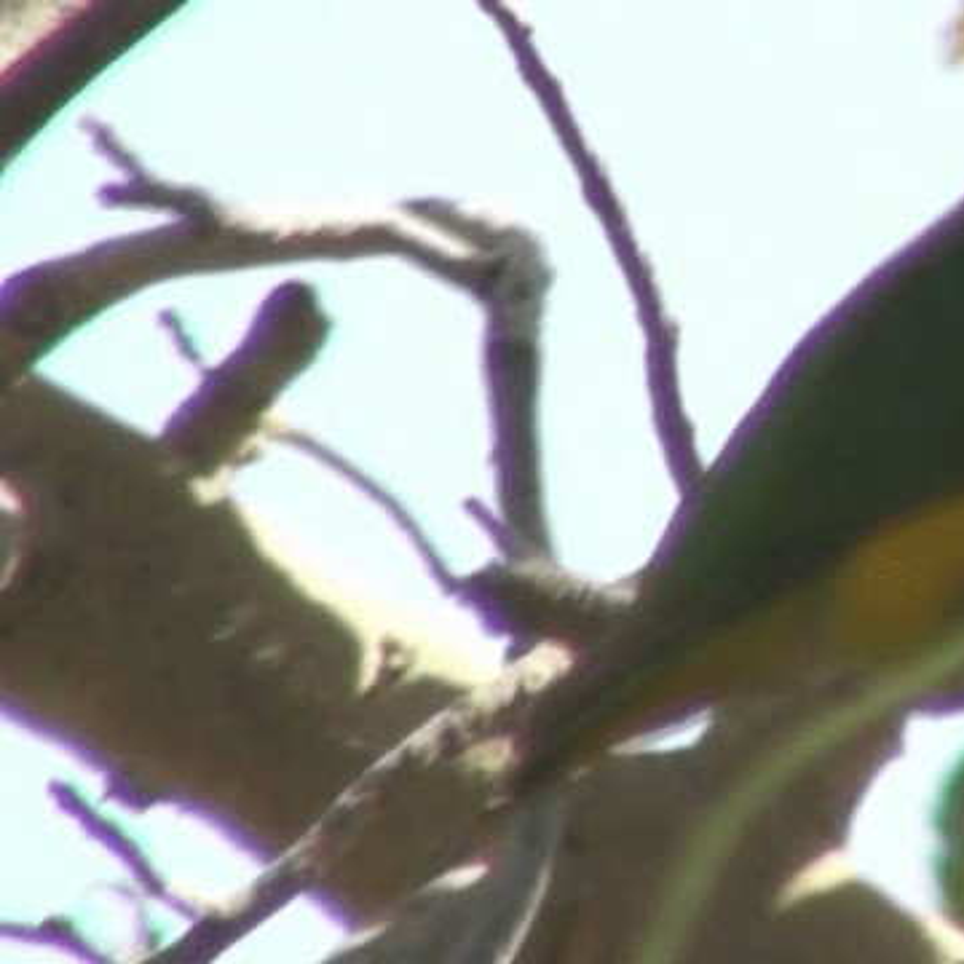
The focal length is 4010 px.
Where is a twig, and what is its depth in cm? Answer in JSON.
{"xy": [510, 362], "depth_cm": 78.2}
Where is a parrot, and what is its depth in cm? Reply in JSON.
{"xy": [959, 411], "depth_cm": 82.0}
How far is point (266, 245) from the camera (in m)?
0.807
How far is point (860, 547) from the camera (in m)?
0.807
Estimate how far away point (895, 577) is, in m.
0.799
